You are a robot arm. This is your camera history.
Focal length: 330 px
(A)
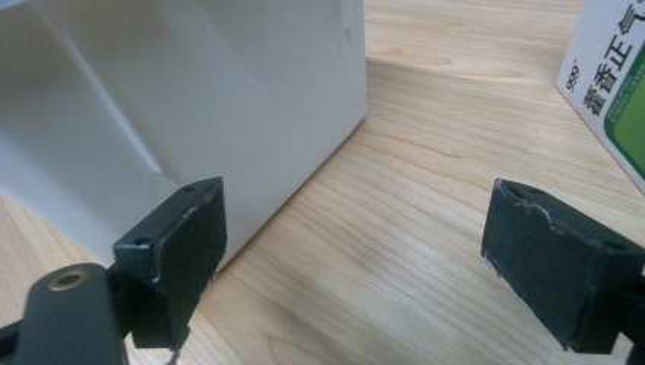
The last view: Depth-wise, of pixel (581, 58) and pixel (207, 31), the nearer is pixel (207, 31).
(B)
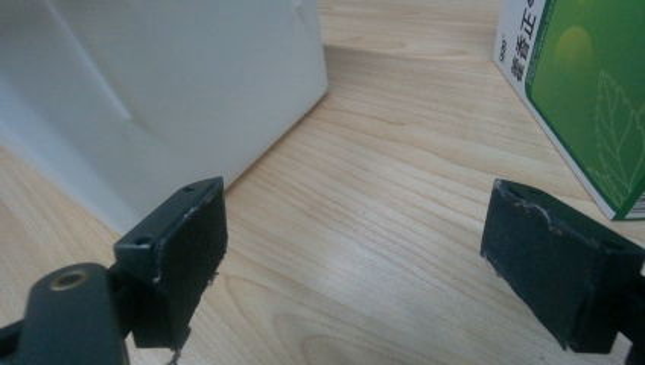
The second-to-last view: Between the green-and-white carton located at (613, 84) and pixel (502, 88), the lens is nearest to the green-and-white carton located at (613, 84).
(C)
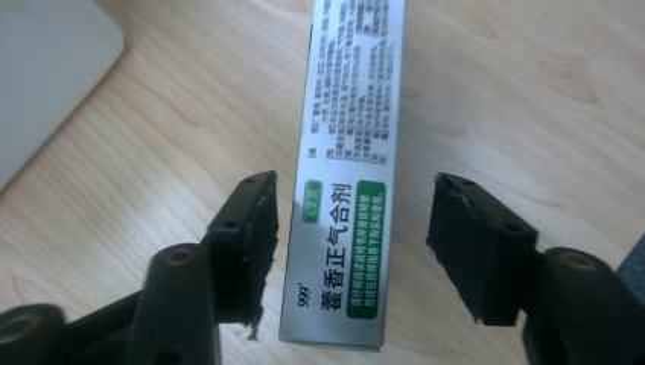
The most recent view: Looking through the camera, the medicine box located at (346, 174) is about nine centimetres away.
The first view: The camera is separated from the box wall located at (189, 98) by ten centimetres.
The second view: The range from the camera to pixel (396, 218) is fifteen centimetres.
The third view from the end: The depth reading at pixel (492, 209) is nine centimetres.
